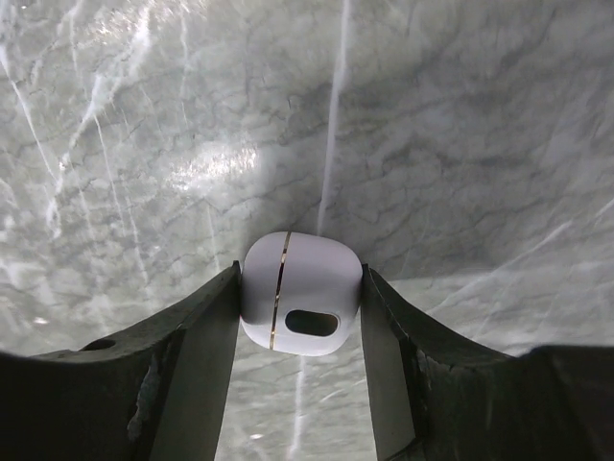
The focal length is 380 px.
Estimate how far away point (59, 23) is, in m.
0.11
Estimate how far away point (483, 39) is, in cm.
10.0
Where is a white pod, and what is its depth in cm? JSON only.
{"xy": [302, 305], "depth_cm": 13.1}
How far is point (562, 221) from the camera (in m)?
0.13
